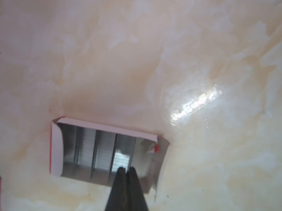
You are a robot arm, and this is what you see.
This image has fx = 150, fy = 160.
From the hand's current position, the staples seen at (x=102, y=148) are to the left.
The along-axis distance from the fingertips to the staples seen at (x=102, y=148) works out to 1.7 centimeters.
